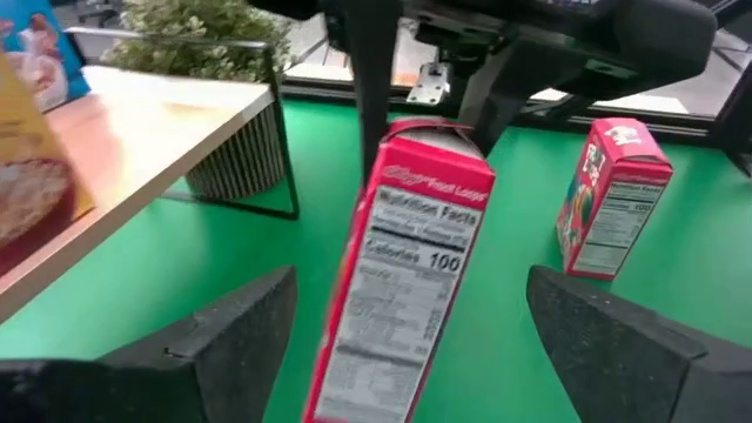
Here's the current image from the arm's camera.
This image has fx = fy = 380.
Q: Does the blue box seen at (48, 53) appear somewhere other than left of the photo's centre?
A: no
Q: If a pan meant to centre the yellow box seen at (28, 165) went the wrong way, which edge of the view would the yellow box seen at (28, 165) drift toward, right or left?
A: left
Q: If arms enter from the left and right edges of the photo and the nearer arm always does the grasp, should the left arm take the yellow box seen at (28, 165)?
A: yes
